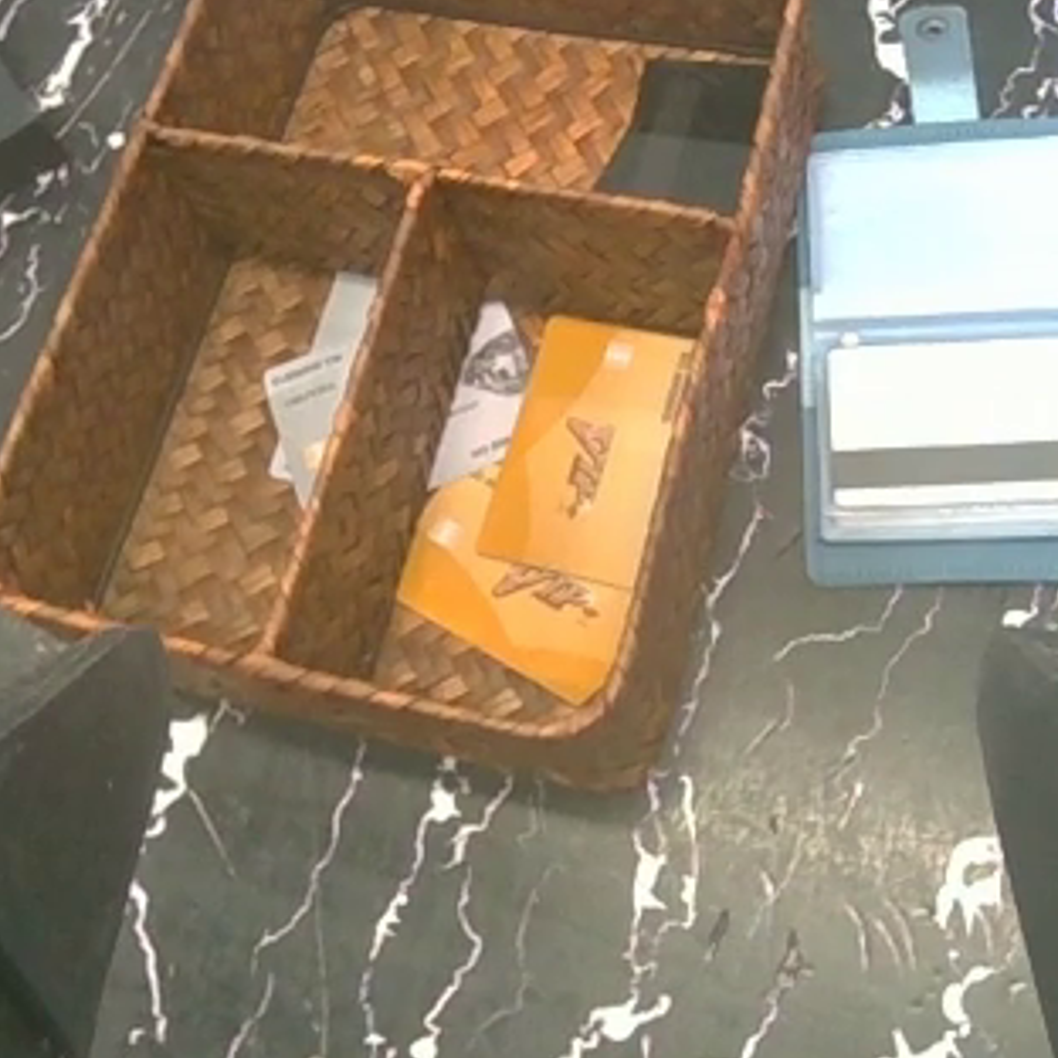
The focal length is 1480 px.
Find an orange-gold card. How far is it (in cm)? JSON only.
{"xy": [581, 473], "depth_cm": 46.7}
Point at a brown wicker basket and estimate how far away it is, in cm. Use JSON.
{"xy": [432, 11], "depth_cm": 53.8}
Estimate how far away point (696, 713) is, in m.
0.441
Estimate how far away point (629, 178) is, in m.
0.504
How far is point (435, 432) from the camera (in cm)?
47.3
